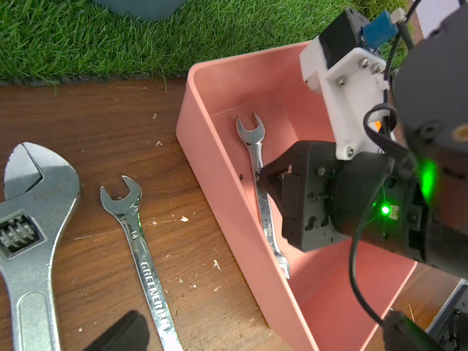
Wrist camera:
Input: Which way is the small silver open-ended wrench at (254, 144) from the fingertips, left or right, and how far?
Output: left: 0.007 meters
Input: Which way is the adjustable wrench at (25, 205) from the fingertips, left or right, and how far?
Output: left: 0.155 meters
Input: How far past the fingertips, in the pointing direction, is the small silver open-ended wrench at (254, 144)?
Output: 0.189 meters
